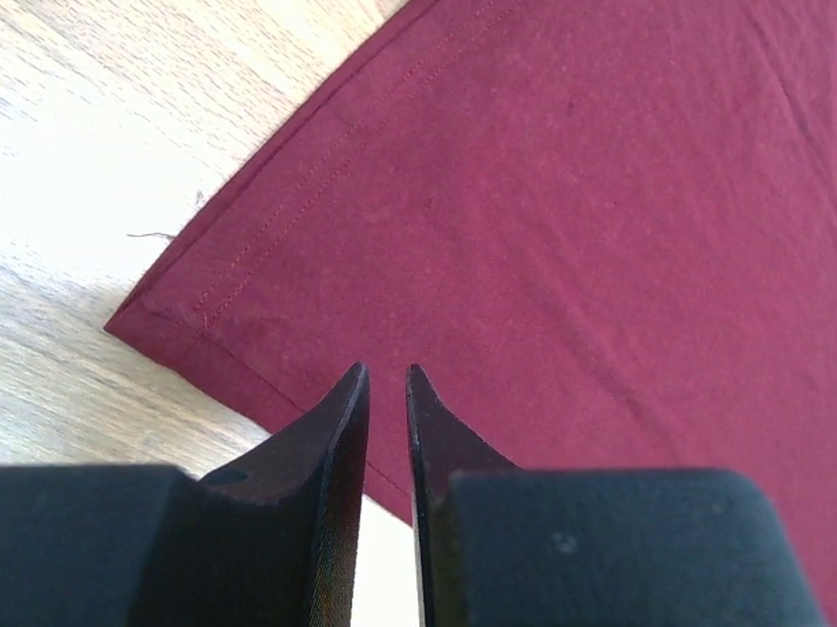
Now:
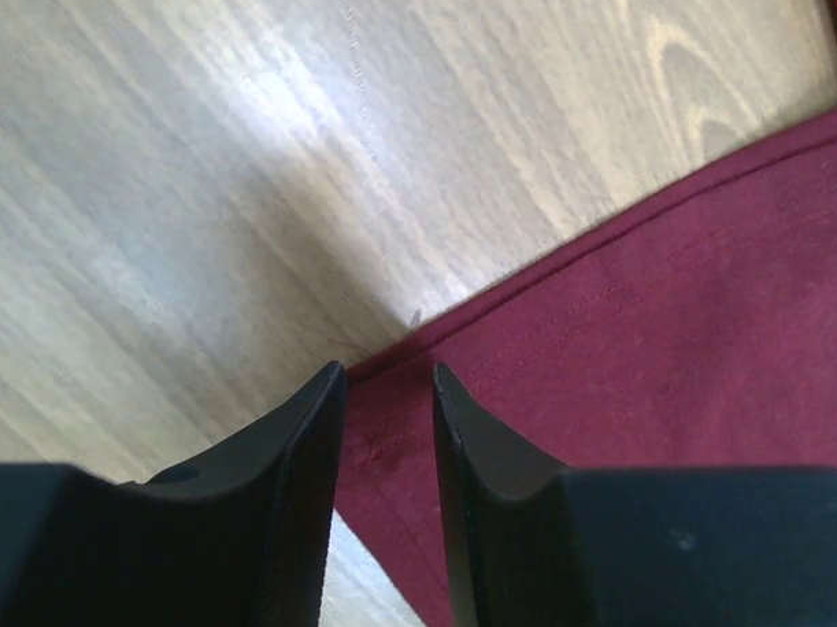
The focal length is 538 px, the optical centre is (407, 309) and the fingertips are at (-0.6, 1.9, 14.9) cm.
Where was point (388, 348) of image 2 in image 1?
[185, 228]
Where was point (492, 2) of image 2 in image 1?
out of view
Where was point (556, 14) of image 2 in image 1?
out of view
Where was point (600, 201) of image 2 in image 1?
[315, 66]
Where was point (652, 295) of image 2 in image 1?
[385, 128]
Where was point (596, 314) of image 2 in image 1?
[347, 154]
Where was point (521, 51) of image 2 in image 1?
out of view
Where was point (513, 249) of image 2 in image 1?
[259, 119]
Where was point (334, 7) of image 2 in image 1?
out of view
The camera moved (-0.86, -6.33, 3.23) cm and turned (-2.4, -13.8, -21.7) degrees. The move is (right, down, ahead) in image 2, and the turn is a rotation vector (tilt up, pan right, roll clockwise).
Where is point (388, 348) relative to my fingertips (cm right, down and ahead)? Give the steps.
Match in image 1: (185, 228)
Lens distortion: small
Corrected for the turn = (185, 228) rotated by (2.4, 13.8, 21.7) degrees = (368, 161)
Parallax in y = 161 - 348 = -187 px
Pixels from centre = 161 - 309 = -148 px
Depth = (focal length * move down - pixels from centre * move ahead) / parallax = (538 * (-6.33) - (-148) * 3.23) / (-187) = (-3405.54 - (-478.04)) / (-187) = -2927.5 / (-187) = 15.7 cm
Right of the camera = (x - centre x) * depth / focal length = (388 - 407) * 15.7 / 538 = -0.6 cm
Down from the camera = (y - centre y) * depth / focal length = (348 - 309) * 15.7 / 538 = 1.1 cm
From the fingertips = (right, down, depth) - fingertips = (-0.6, 1.1, 15.7) - (-0.6, 1.9, 14.9) = (0.0, -0.8, 0.8) cm
Is that point where the fingertips would close? maybe
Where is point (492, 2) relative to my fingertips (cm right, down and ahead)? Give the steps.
Match in image 1: out of view, so can't triangulate
Depth by eye ~ 14.0 cm
Right of the camera = (x - centre x) * depth / focal length = (492 - 407) * 14.0 / 538 = 2.2 cm
Down from the camera = (y - centre y) * depth / focal length = (2 - 309) * 14.0 / 538 = -8.0 cm
From the fingertips = (right, down, depth) - fingertips = (2.2, -8.0, 14.0) - (-0.6, 1.9, 14.9) = (2.8, -9.9, -0.9) cm
Is that point where the fingertips would close? no
